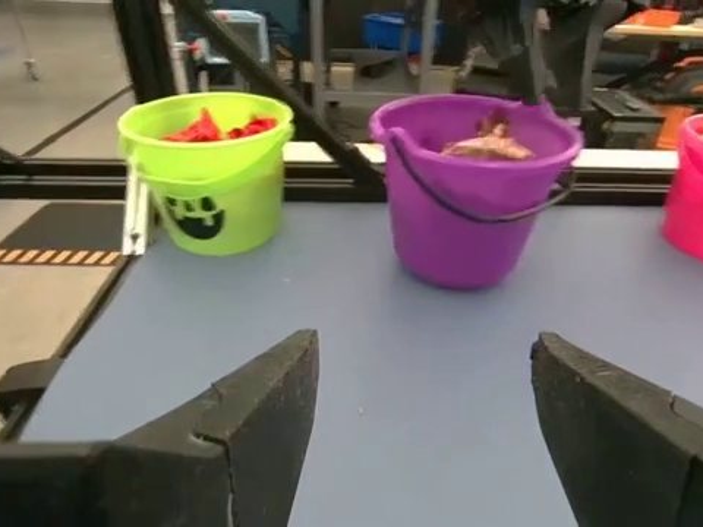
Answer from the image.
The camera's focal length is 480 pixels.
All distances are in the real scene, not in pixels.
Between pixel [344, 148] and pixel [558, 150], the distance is 224 mm.
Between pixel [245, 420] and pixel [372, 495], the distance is 227 mm.
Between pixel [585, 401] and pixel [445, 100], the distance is 395 mm.
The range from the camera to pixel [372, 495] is 262 mm.
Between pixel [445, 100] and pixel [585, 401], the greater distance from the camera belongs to pixel [445, 100].
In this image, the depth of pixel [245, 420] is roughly 64 mm.
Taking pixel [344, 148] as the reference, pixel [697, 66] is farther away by 1948 mm.
